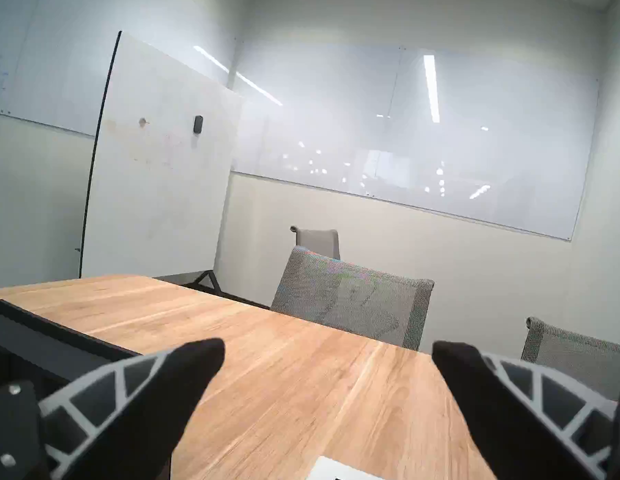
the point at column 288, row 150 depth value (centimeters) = 285.1
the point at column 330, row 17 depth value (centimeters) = 270.8
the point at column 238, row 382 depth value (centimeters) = 52.8
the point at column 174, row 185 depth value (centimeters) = 232.7
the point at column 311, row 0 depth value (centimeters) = 277.3
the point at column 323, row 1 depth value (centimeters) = 272.9
